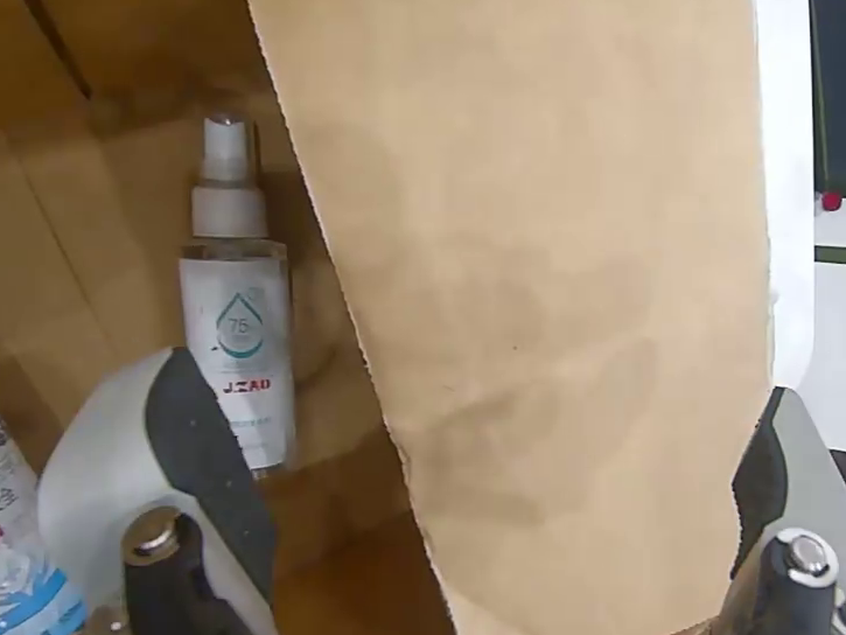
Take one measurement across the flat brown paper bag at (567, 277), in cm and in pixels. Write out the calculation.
Actual size ~ 12.3 cm
Endpoints: (361, 344), (764, 214)
Size in pixels = sqrt((764 - 361)**2 + (344 - 214)**2) = 423 px
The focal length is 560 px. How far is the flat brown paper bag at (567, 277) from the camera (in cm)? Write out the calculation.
Distance from the camera = focal length * actual size / size in pixels = 560 * 12.3 / 423 = 16.3 cm
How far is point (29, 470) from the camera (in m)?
0.193
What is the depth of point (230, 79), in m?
0.204
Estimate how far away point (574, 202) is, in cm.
14.8
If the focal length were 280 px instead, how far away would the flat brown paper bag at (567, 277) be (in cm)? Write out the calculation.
Distance from the camera = focal length * actual size / size in pixels = 280 * 12.3 / 423 = 8.1 cm
